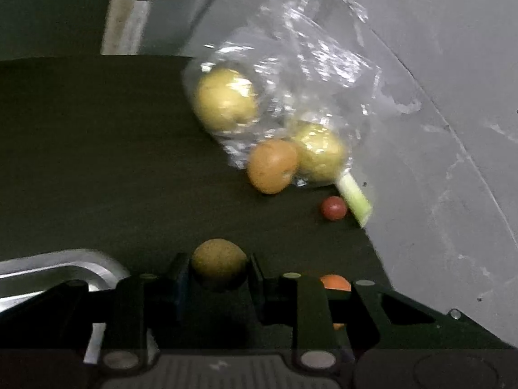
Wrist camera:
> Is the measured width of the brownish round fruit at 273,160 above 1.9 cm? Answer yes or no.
Yes
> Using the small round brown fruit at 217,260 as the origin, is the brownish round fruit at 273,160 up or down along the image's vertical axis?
up
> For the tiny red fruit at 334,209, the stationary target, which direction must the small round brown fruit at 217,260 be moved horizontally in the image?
right
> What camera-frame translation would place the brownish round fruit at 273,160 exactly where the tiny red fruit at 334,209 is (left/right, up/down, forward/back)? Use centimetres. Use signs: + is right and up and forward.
6.4, -4.5, 2.6
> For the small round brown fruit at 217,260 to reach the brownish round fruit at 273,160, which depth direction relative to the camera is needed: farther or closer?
farther
